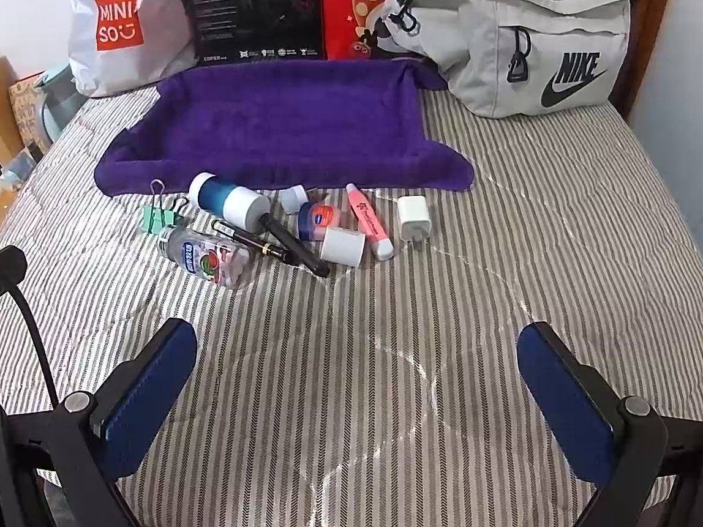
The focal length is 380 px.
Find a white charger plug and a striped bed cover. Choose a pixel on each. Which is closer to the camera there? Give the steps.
White charger plug: at (412, 217), depth: about 31.1 cm
Striped bed cover: at (351, 378), depth: about 24.5 cm
Comparison: 24.5 < 31.1
Answer: striped bed cover
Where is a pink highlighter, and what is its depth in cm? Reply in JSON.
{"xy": [368, 219], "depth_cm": 32.6}
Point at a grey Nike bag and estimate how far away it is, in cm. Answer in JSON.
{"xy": [522, 43], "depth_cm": 37.0}
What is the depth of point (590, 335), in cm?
25.4
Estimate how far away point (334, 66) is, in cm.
47.4
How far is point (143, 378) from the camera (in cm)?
7.4
